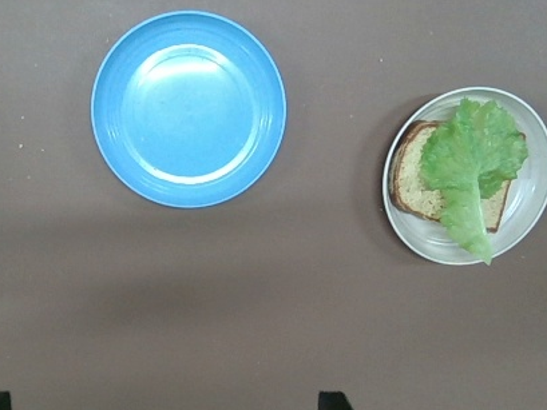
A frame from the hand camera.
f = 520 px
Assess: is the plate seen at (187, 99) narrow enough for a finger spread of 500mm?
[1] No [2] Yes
[2] Yes

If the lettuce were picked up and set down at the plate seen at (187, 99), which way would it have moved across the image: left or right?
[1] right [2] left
[2] left

